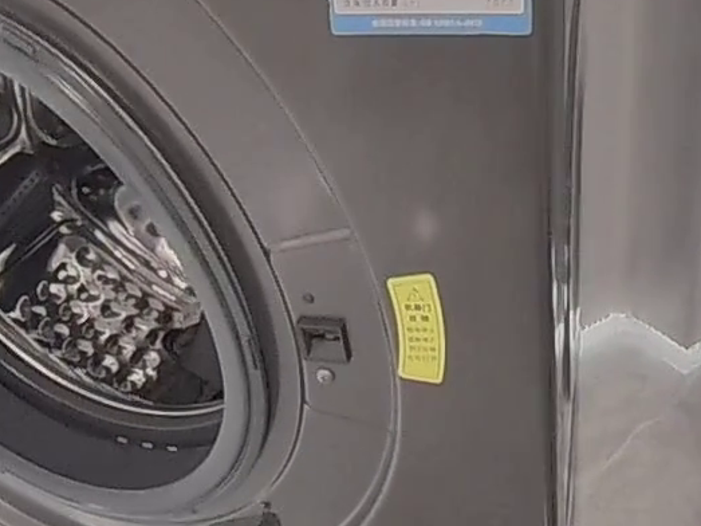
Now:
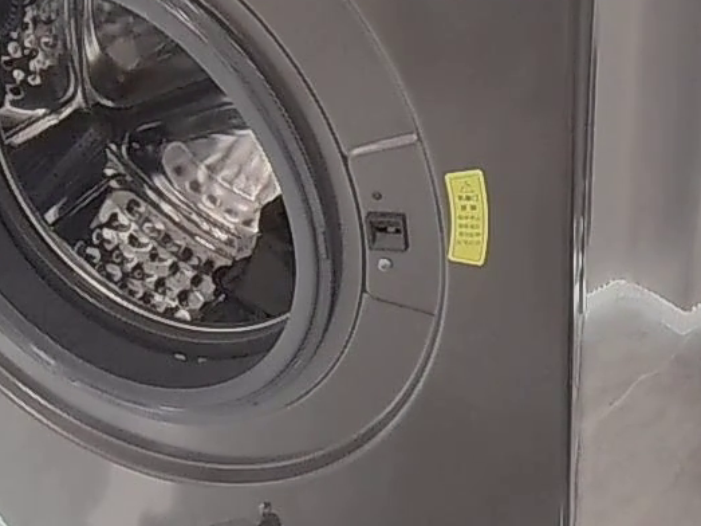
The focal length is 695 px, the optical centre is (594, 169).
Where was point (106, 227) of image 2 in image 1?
[53, 280]
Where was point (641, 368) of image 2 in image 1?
[641, 415]
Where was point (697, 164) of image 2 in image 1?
[700, 196]
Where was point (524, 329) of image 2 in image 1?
[494, 439]
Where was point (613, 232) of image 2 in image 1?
[608, 263]
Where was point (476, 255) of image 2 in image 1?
[432, 371]
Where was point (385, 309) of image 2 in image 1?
[330, 421]
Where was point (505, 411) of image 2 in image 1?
out of view
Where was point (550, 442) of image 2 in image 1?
out of view
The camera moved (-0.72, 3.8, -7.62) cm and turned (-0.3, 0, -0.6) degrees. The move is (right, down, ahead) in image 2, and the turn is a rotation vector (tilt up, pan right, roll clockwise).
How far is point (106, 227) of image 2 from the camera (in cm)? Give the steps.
Same point in image 1: (53, 280)
Lens distortion: too large to triangulate
Depth by eye ≈ 64.0 cm
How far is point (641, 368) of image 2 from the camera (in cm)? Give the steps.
Same point in image 1: (641, 415)
Lens distortion: too large to triangulate
Depth by eye ≈ 95.8 cm
